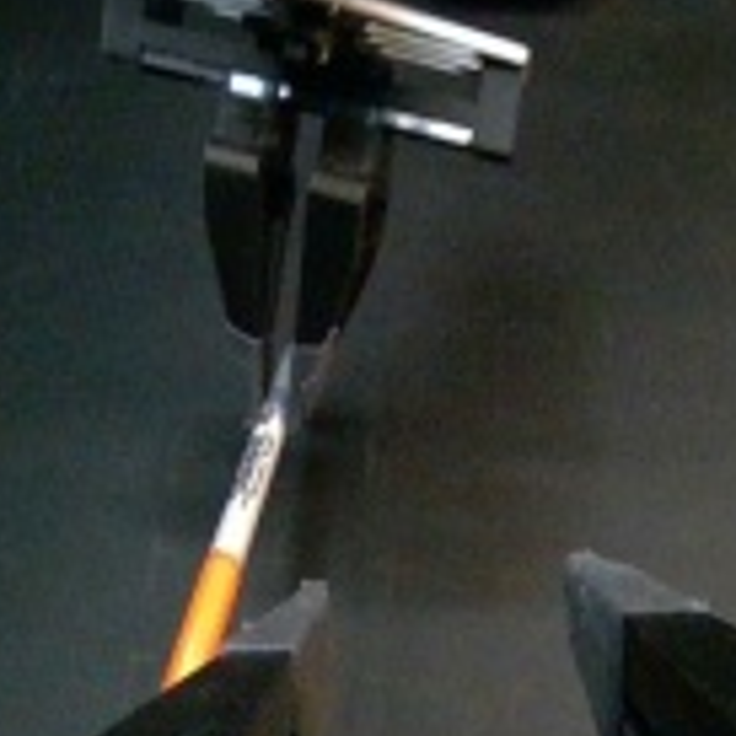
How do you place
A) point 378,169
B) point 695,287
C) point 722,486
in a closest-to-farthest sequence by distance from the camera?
point 378,169
point 722,486
point 695,287

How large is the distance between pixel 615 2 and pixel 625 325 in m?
0.24

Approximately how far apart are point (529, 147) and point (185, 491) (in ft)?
0.82

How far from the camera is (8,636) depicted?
1.103 feet

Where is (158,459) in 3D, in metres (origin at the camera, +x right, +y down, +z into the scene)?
(-0.093, 0.031, 0.381)

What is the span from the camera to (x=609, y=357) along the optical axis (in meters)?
0.41

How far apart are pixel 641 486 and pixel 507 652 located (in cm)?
8.9

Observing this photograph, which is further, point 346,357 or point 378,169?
point 346,357

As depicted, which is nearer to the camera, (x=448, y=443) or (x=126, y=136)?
(x=448, y=443)

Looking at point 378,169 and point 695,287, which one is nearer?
point 378,169

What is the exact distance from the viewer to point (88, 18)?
57.7 centimetres

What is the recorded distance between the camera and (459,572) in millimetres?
344

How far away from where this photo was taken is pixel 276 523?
1.183 ft

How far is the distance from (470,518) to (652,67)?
294 mm

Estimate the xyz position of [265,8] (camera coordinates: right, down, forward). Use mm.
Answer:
(-32, -86, 283)

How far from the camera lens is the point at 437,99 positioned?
29.7cm

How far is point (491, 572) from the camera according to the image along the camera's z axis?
13.51 inches

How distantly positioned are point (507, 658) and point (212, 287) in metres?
0.21

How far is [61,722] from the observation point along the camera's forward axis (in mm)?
316

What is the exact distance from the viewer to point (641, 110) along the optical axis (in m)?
0.51

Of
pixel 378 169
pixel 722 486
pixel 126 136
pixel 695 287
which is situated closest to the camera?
pixel 378 169

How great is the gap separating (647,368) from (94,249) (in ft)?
0.94

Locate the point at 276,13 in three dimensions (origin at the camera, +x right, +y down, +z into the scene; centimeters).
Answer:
(-2.9, -8.5, 28.2)
